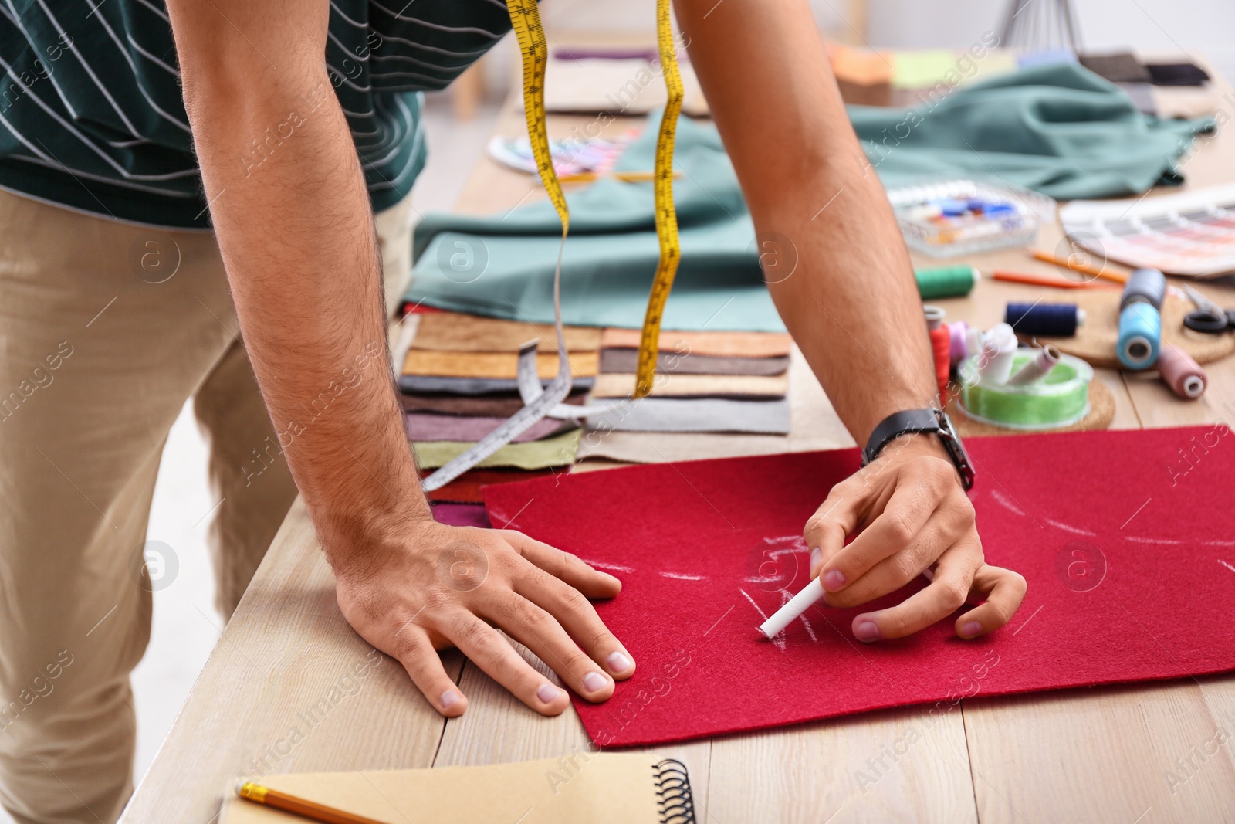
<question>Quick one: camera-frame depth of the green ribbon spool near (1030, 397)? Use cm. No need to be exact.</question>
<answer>I'd estimate 100 cm.</answer>
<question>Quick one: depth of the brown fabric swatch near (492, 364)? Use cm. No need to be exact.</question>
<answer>I'd estimate 109 cm.</answer>
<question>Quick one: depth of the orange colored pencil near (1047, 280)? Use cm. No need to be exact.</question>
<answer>I'd estimate 117 cm.</answer>
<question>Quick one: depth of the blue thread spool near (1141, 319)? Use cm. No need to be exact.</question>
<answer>I'd estimate 106 cm.</answer>
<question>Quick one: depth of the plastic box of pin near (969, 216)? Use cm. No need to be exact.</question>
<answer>I'd estimate 124 cm.</answer>
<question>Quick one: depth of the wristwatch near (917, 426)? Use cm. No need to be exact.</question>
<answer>I'd estimate 90 cm.</answer>
